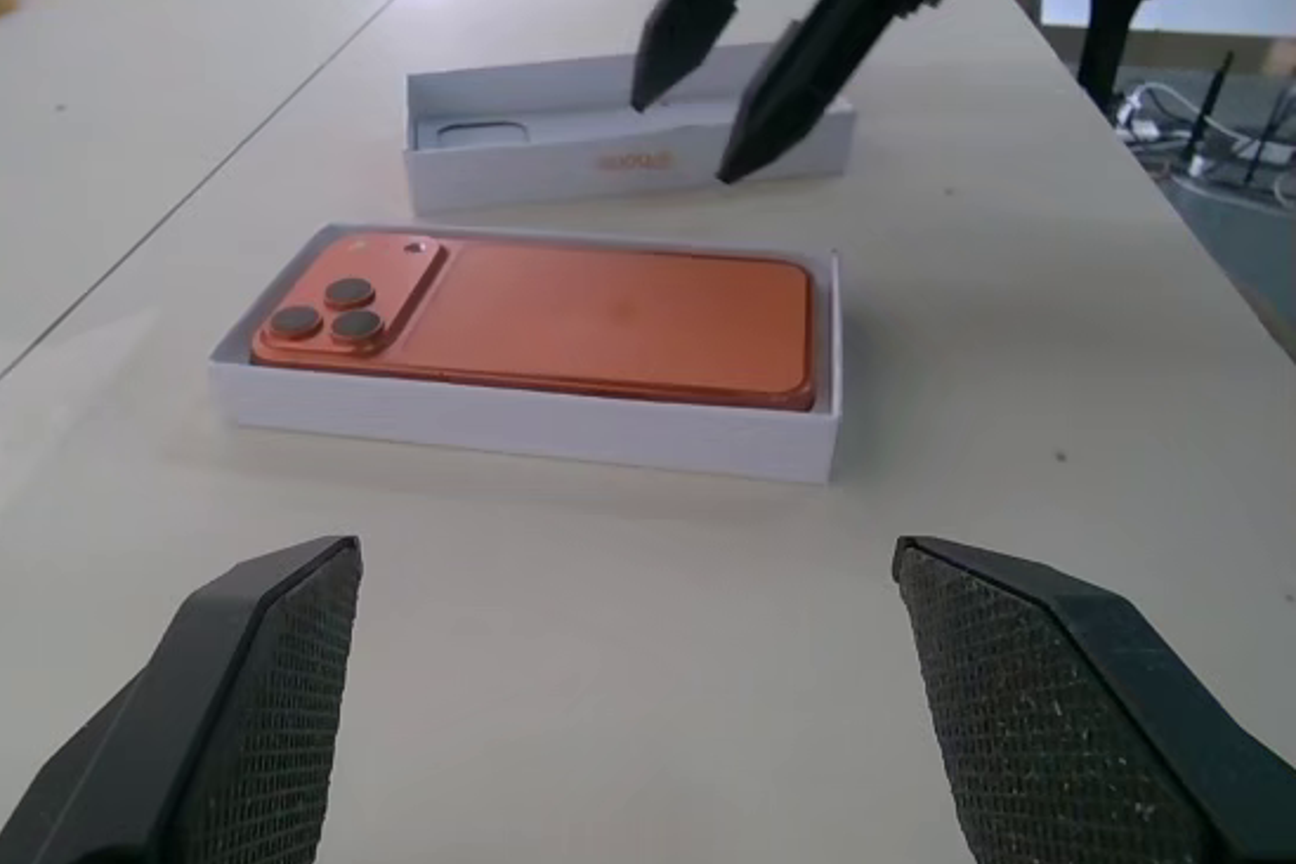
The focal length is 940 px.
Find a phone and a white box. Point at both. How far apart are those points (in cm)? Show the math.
Phone: pixel (617, 322), depth ~ 26.4 cm
White box: pixel (626, 433), depth ~ 24.3 cm
Offset across the image ~ 3.3 cm
Depth offset = 26.4 - 24.3 = 2.1 cm
Distance = sqrt(offset across the image**2 + depth offset**2) = sqrt(3.3**2 + 2.1**2) = 3.9 cm
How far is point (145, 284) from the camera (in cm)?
34.6
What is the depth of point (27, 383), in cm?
30.1
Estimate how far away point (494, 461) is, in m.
0.26
